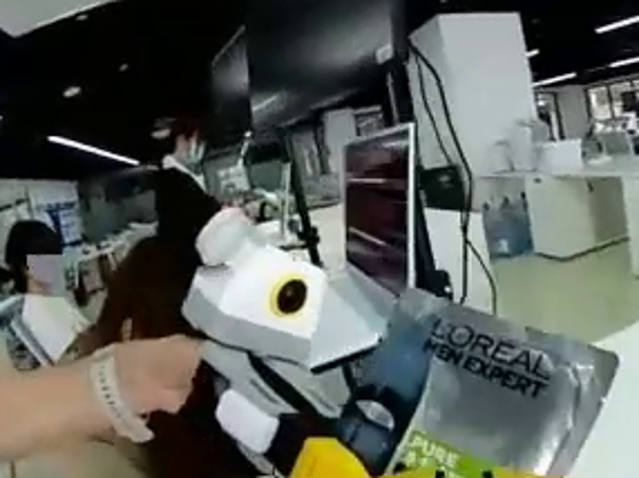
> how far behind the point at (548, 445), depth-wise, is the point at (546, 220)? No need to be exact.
Estimated 3.1 m.
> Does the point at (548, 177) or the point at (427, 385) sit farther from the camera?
The point at (548, 177) sits farther back.
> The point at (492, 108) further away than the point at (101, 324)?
yes
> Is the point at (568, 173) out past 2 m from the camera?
yes
